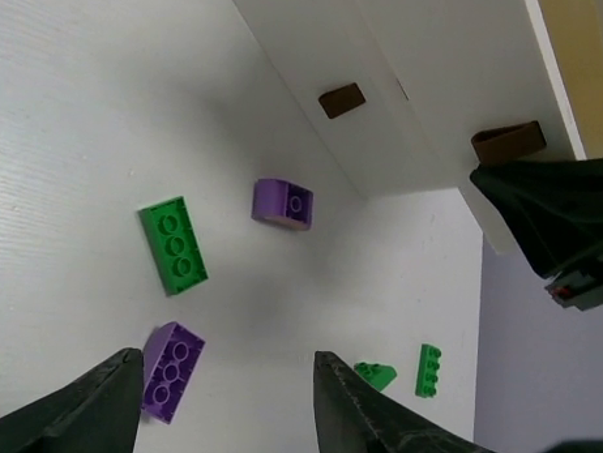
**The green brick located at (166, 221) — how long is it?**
around 63 millimeters

